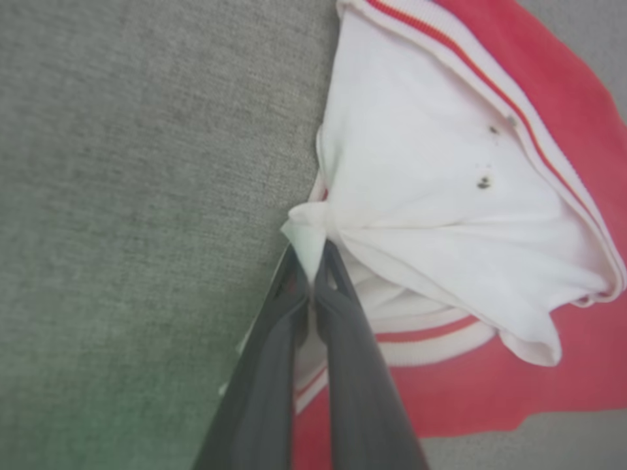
Find the depth of the spot at (104,446). Give it in centimeters.

9.0 cm

In three-dimensional space, how far apart are the spot at (104,446) and the white sleeve @ (432,196), in centimeters?

12.5 cm

Which lies at a shorter distance from the camera: the spot at (48,187) or the white sleeve @ (432,196)?

the spot at (48,187)

Which is further into the scene, the spot at (588,27) or the spot at (217,257)?

the spot at (588,27)

